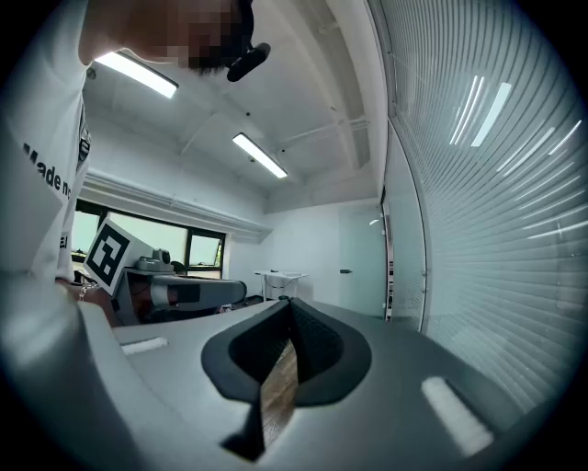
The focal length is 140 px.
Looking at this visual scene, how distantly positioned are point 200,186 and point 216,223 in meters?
0.835

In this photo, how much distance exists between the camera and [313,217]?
10.394 ft

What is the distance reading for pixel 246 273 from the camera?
3.446 meters

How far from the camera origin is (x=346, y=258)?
8.395 feet

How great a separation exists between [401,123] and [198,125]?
2759 millimetres

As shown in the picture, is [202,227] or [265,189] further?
[265,189]

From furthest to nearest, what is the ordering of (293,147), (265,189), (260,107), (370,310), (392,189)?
(265,189)
(293,147)
(370,310)
(260,107)
(392,189)

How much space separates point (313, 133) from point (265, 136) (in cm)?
83.5

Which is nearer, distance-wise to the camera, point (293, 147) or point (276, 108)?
point (276, 108)

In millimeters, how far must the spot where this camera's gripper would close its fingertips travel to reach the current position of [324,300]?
3003

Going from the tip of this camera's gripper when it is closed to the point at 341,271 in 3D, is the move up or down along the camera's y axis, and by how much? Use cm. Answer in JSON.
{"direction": "down", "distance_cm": 75.1}

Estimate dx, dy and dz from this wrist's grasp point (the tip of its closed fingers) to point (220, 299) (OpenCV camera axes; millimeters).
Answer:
(-71, 24, 27)

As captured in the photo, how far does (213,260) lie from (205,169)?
6.903ft

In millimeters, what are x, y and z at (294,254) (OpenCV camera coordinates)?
(86, 589, 3248)

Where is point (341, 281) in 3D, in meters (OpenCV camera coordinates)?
(0.988, 1.008, 2.528)

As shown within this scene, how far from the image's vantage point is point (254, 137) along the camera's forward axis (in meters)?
2.125

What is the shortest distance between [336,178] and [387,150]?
2.012m

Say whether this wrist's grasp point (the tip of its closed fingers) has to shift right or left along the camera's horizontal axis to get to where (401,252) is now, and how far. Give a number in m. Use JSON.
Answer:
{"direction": "right", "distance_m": 1.087}

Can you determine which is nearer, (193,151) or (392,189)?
(392,189)

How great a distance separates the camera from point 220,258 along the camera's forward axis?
10.439 ft

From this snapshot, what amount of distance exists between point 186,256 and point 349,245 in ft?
10.927

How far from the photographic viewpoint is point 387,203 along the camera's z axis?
2.226 m

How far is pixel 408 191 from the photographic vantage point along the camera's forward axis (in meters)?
0.828

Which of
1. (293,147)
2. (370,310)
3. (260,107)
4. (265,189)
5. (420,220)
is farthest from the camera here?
(265,189)

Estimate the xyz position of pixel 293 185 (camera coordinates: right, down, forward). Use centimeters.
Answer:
(7.5, -122.5, 373.6)

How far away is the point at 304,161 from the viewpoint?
9.838ft

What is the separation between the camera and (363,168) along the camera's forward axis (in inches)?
111.90
